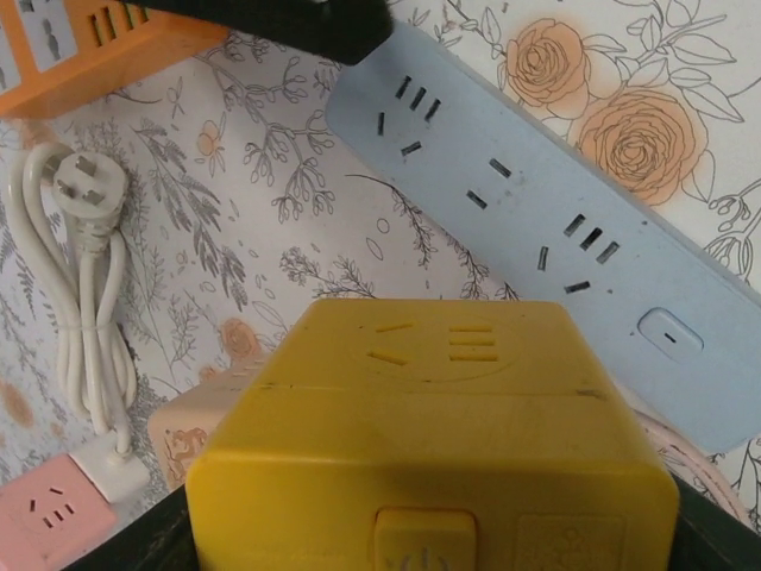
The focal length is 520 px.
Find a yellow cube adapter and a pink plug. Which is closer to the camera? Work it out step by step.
Yellow cube adapter: pixel (429, 446), depth ≈ 6.1 cm
Pink plug: pixel (41, 520), depth ≈ 30.5 cm
Comparison: 6.1 < 30.5
Answer: yellow cube adapter
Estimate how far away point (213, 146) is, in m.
0.246
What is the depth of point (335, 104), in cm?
17.9
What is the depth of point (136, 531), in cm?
6.1
